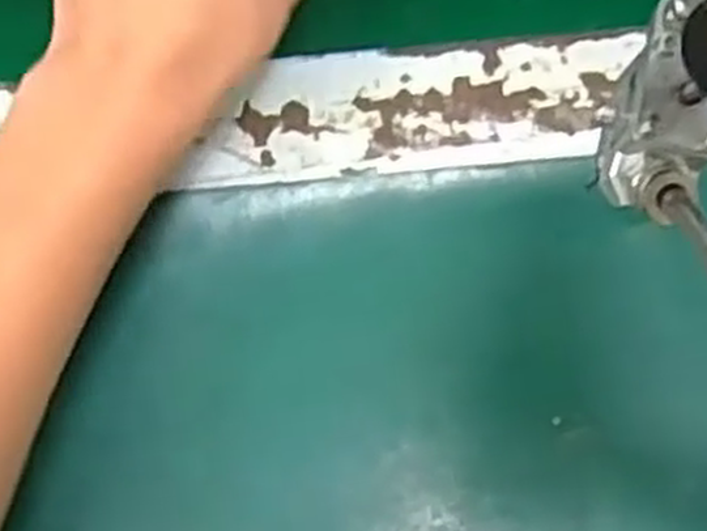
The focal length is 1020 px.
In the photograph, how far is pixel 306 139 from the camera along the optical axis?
360 millimetres

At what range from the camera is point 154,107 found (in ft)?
0.989

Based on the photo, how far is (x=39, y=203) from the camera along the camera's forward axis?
283 millimetres

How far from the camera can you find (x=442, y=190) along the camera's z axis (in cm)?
35.1

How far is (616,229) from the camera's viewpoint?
35.6 centimetres

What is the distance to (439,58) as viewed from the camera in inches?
14.65

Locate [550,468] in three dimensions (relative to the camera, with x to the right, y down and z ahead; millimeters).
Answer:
(63, 65, 320)

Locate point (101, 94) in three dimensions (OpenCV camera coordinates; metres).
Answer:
(-0.071, -0.047, 0.298)

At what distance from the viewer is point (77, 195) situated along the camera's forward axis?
286 mm

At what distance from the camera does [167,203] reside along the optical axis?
347 millimetres

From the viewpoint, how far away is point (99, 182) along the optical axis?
0.290 m

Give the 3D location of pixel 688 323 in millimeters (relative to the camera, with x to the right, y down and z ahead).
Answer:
(115, 20, 346)
